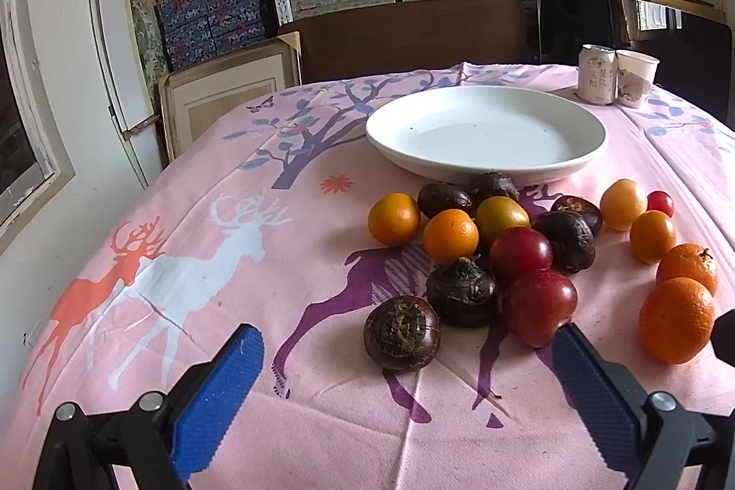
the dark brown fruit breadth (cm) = 4.0
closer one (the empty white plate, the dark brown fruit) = dark brown fruit
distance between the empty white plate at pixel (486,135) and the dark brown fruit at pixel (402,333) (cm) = 27.9
